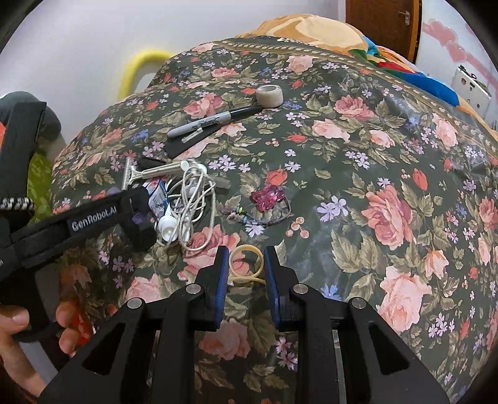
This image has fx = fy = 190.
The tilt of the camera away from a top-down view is 34 degrees.
